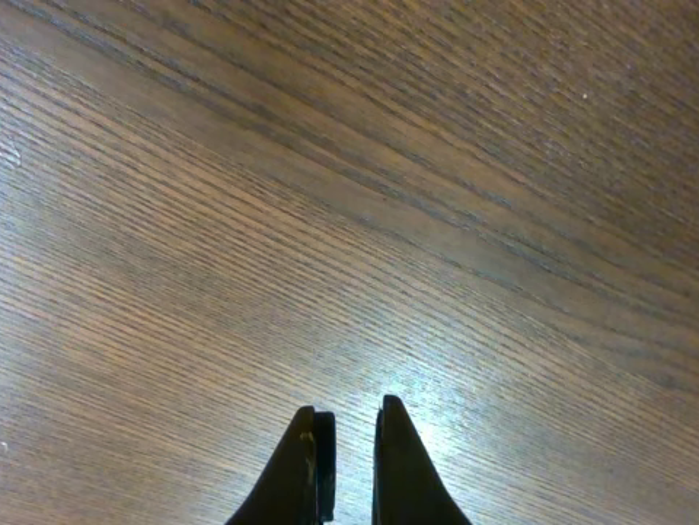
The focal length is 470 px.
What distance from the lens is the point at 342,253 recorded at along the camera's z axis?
13.4 centimetres

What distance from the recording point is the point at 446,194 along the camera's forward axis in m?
0.129

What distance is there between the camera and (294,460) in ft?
0.241

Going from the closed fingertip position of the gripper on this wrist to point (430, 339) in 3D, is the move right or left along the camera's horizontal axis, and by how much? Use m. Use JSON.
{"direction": "right", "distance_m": 0.029}

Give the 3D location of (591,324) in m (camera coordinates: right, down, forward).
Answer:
(0.077, 0.020, 0.151)

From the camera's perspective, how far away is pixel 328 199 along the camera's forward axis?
0.418 ft

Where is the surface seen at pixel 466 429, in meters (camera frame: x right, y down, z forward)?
(0.041, 0.058, 0.166)

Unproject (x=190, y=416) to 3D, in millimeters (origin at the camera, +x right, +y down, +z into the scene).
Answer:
(-53, 51, 156)

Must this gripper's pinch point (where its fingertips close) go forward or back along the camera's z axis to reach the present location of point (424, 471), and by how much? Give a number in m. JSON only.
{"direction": "back", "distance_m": 0.025}

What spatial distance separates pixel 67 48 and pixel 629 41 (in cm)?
13.4

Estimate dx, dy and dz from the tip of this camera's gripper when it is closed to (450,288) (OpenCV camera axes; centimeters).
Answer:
(3.3, -2.6, 4.6)

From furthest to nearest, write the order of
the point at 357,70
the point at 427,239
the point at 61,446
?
the point at 61,446 → the point at 427,239 → the point at 357,70

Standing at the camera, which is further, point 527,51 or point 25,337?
point 25,337

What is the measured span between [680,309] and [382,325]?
95 mm

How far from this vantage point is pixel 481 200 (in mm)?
131

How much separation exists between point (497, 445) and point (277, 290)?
0.325 feet

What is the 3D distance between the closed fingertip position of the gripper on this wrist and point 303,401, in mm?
63

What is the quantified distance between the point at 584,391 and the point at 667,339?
0.102ft

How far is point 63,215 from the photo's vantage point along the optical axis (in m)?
0.124

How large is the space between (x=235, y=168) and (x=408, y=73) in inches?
1.95

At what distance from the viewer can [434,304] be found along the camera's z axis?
144 millimetres

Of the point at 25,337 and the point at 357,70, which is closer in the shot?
the point at 357,70

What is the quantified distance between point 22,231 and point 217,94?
0.217 feet

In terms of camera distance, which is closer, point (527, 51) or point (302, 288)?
point (527, 51)

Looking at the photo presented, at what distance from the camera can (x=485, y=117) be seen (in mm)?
121

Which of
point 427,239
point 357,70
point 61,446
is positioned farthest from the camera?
point 61,446

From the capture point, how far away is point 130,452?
16.1 centimetres
